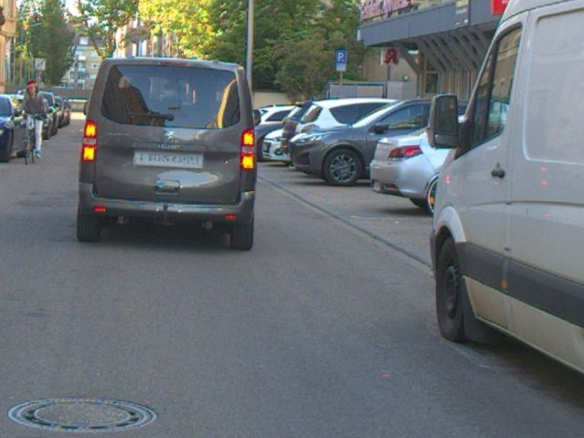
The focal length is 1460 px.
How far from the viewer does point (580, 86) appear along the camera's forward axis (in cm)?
781

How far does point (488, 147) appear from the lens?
9.38 metres

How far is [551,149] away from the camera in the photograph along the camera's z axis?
818 centimetres

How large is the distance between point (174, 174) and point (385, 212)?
7.44 metres

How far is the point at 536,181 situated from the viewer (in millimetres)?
8358

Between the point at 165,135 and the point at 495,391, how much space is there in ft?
22.4

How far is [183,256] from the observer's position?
14078mm

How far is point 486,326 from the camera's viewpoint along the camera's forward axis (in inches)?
379

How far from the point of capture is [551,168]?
8157mm

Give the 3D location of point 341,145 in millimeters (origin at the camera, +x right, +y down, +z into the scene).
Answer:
(953, -1370, 28641)

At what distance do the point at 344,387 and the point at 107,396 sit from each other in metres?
1.32

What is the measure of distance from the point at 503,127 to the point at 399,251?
6.58 metres

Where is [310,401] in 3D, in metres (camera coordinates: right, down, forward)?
(0.09, 0.87, 7.46)

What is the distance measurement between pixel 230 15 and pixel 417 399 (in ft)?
179

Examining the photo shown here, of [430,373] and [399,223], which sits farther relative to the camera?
[399,223]

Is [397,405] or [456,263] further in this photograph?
[456,263]

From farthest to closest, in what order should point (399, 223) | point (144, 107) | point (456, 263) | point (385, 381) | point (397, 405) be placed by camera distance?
point (399, 223) → point (144, 107) → point (456, 263) → point (385, 381) → point (397, 405)

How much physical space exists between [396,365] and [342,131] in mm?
20020

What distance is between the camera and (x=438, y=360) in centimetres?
896

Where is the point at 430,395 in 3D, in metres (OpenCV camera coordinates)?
(0.72, 0.88, 7.91)

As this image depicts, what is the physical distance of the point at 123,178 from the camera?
47.0ft

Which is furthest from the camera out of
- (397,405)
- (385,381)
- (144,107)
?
(144,107)

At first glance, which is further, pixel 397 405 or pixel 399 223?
pixel 399 223
